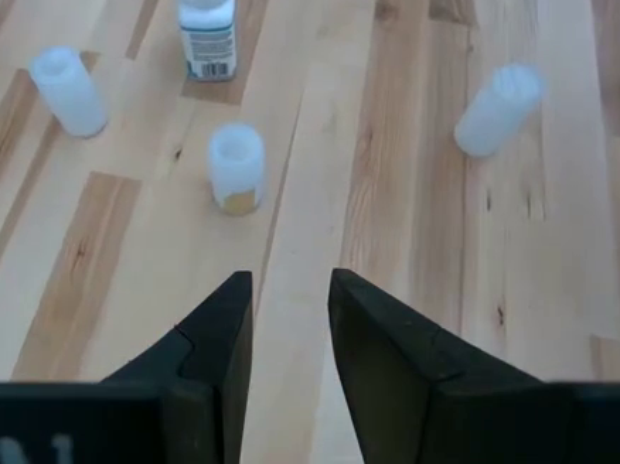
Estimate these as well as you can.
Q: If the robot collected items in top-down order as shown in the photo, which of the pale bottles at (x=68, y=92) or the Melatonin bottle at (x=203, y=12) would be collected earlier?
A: The Melatonin bottle.
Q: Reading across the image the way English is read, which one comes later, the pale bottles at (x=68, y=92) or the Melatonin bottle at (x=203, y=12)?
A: The Melatonin bottle.
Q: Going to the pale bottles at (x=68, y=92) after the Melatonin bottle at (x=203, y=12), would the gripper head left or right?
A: Left.
